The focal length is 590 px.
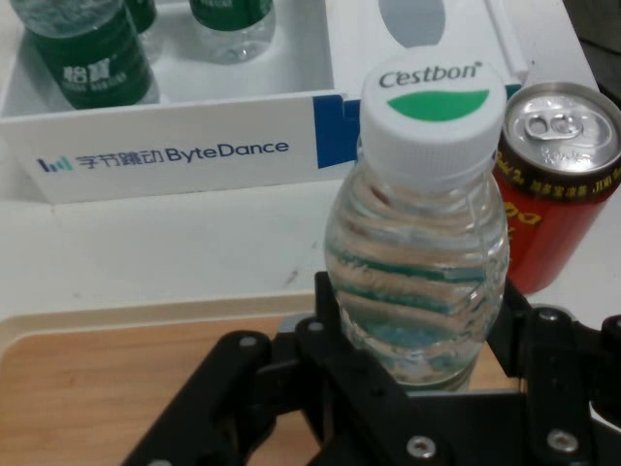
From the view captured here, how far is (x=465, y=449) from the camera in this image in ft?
0.340

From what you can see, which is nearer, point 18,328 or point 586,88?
point 586,88

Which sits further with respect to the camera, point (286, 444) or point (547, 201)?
point (286, 444)

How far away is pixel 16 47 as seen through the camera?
1.168 ft

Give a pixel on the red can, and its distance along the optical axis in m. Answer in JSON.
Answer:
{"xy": [558, 189], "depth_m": 0.252}

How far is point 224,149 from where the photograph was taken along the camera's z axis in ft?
1.167

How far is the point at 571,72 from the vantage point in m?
0.430

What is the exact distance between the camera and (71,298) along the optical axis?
0.351 metres

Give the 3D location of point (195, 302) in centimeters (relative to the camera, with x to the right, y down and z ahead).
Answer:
(-6.4, 3.9, 32.7)

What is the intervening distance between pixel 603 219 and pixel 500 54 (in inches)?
4.84

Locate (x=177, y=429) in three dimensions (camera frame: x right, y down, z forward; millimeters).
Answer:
(-24, 36, 107)

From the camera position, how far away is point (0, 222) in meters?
0.384

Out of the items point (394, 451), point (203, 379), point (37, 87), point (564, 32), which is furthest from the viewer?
point (564, 32)

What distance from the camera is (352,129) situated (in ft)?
1.143

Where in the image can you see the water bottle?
(417,263)

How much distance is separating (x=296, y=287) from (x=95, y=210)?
0.145 meters

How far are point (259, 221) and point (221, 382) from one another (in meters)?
0.256

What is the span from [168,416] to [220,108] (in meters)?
0.240

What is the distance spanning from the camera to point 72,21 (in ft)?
1.070
